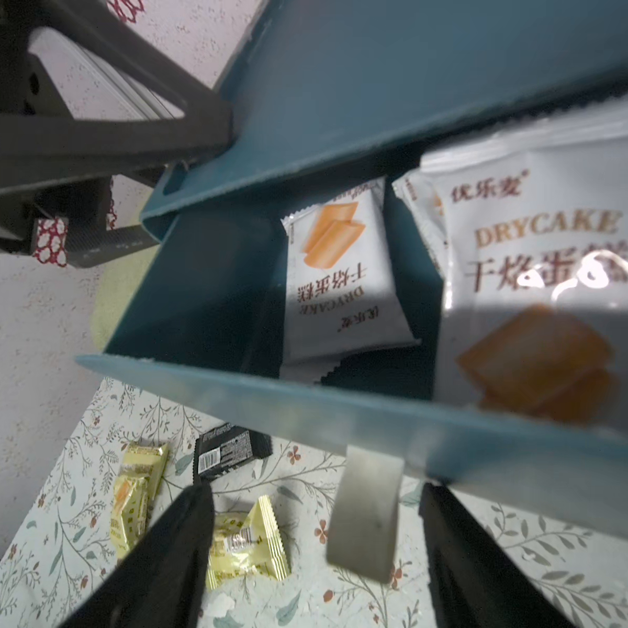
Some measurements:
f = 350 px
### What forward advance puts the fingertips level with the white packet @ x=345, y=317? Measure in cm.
The white packet @ x=345, y=317: 5 centimetres.

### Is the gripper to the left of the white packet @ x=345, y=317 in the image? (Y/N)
Y

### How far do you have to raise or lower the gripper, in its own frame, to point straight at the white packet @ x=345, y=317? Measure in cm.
Go 3 centimetres up.

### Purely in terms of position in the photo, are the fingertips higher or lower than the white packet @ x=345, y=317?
The fingertips are lower in the photo.

